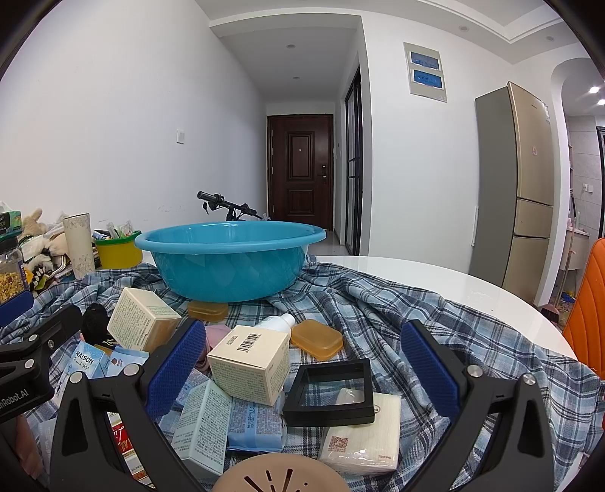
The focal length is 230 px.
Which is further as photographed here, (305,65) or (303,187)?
(303,187)

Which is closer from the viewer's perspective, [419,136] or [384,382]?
[384,382]

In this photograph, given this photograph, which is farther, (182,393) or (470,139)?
(470,139)

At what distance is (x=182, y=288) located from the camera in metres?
0.307

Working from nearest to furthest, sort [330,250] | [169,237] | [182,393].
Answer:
[182,393], [169,237], [330,250]

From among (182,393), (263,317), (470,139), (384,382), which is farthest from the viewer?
(470,139)

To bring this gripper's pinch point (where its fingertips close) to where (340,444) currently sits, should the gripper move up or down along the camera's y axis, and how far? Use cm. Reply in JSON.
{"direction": "down", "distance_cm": 9.7}

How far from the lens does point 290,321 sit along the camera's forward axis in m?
0.286

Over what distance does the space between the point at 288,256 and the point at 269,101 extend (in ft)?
14.223

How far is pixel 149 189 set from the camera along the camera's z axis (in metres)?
1.014

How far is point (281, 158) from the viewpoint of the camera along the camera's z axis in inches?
157.17

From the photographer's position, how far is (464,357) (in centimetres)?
18.4

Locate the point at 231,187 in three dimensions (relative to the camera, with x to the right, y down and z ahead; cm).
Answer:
(-73.6, -69.6, 231.3)

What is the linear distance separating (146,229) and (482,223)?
2.269 metres

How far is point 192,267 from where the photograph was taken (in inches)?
10.98

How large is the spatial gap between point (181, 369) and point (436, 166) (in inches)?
72.23

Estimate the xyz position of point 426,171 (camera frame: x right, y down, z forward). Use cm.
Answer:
(91.2, -59.1, 143.8)

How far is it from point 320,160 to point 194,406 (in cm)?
424.3

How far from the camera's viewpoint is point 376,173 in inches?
58.25

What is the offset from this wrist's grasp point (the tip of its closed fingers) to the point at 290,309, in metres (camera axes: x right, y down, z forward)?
(-0.016, 0.043, 0.196)

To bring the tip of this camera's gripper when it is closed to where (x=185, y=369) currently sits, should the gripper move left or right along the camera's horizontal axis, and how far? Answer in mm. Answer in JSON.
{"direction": "left", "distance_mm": 50}

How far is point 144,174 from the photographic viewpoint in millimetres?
945

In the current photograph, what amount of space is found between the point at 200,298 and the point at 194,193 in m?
1.467

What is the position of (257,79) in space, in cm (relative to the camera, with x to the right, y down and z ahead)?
(-62.3, -247.3, 260.3)

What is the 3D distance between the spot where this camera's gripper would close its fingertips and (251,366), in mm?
58

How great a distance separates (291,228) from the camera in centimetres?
50.8

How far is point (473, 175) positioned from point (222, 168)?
222.3 centimetres
